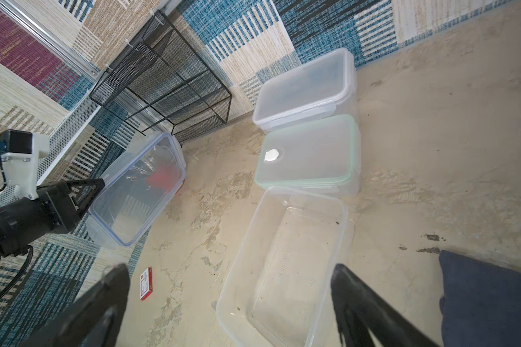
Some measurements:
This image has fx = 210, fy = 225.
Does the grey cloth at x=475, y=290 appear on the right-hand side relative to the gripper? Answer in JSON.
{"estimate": true}
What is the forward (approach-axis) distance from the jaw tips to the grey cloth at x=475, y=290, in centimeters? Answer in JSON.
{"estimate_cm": 8.4}
